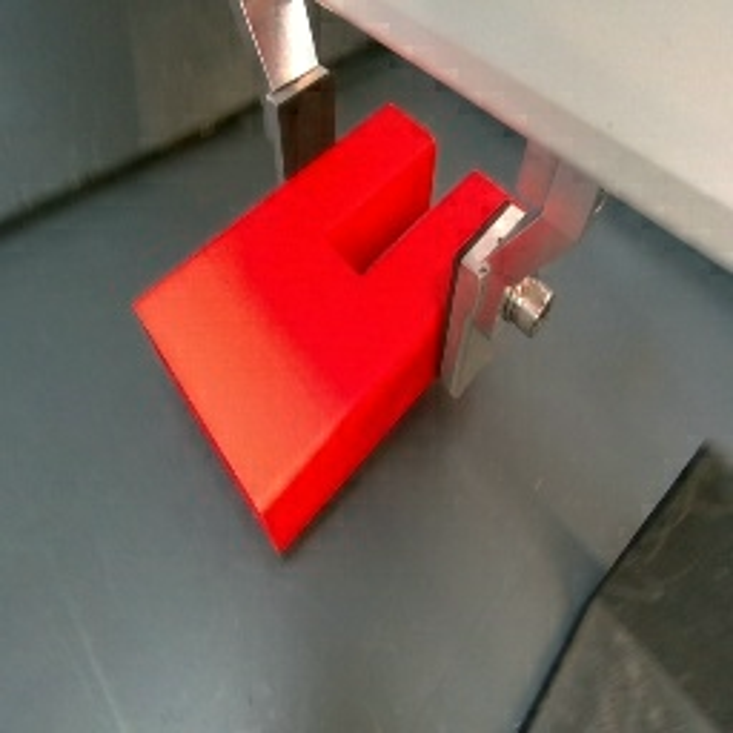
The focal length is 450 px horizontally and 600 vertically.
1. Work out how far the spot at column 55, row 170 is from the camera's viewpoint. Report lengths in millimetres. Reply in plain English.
Relative to the camera, the spot at column 55, row 170 sits at a depth of 172 mm.
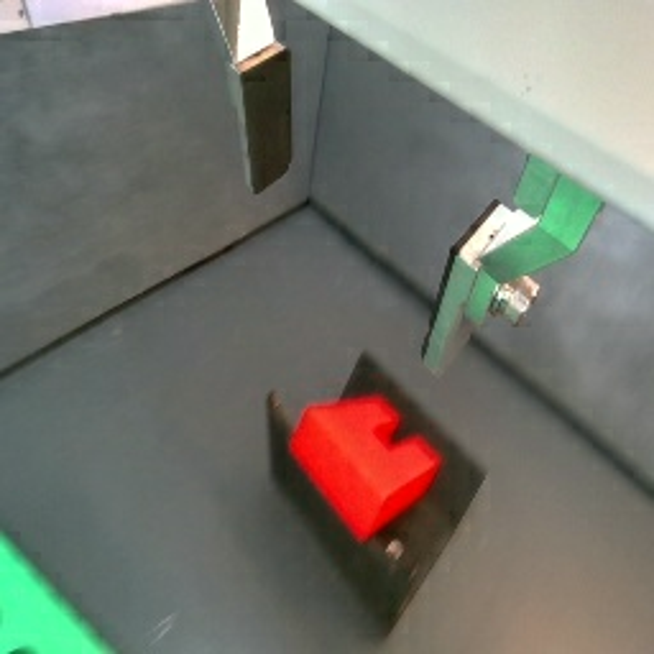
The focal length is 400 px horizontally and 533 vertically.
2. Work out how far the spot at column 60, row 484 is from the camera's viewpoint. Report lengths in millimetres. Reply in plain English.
Relative to the camera, the spot at column 60, row 484 sits at a depth of 299 mm.
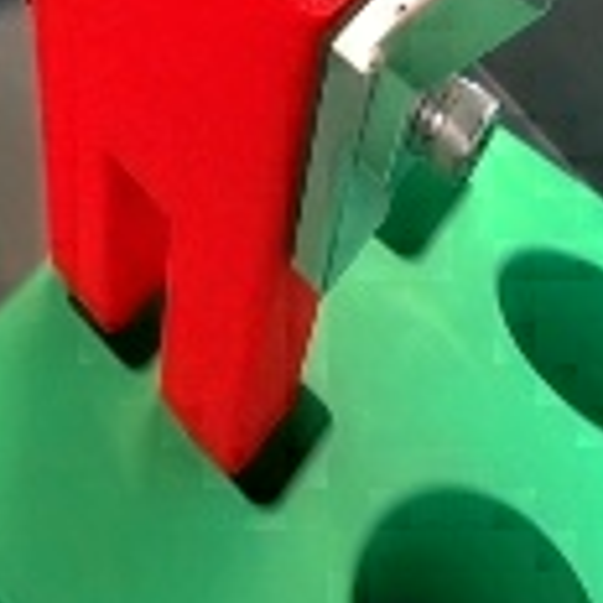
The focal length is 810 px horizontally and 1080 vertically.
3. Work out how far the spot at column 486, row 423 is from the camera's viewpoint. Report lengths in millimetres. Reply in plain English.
Relative to the camera, the spot at column 486, row 423 sits at a depth of 202 mm.
